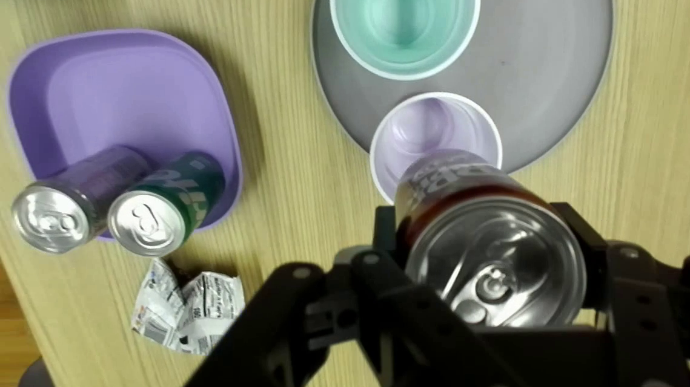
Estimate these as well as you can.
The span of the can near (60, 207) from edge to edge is 2.1 inches.
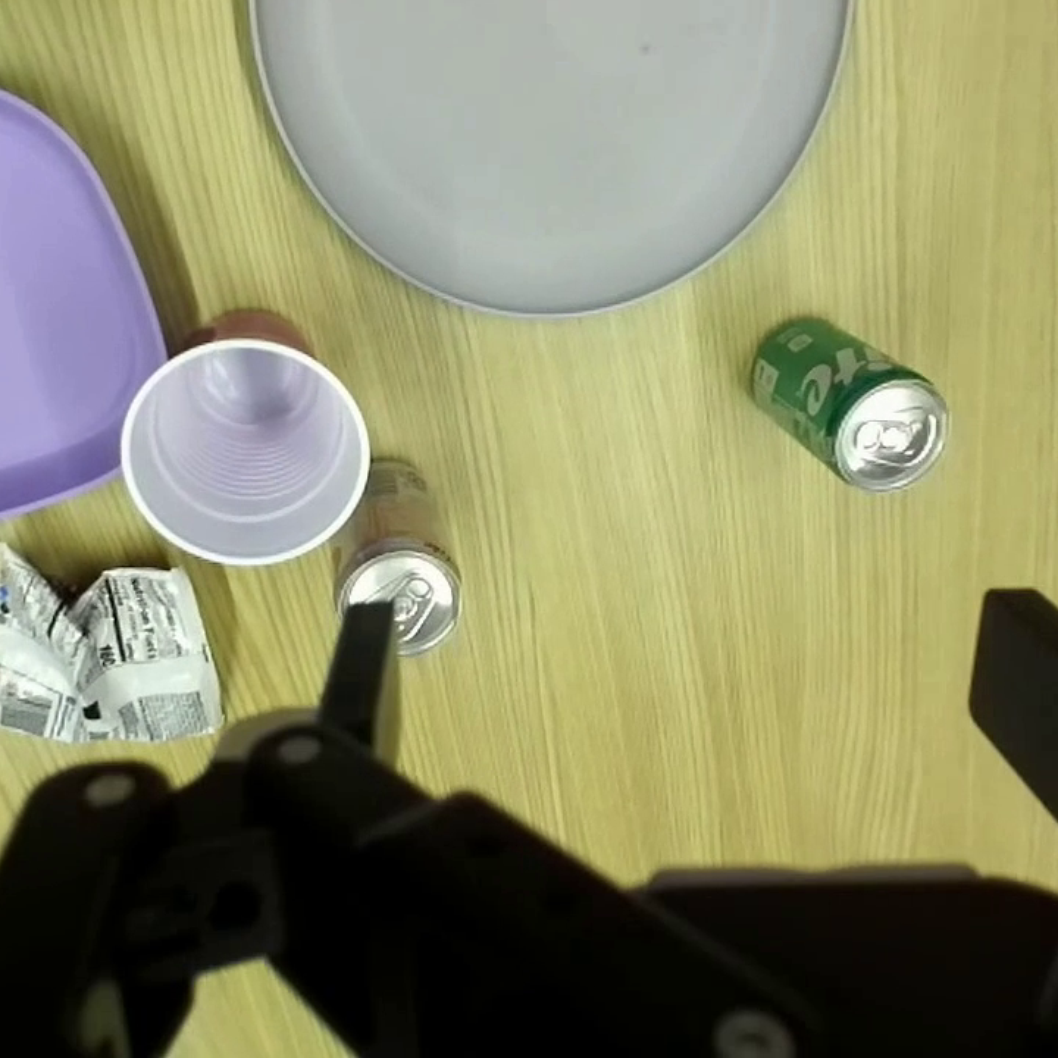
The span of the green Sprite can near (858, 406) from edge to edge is 2.1 inches.
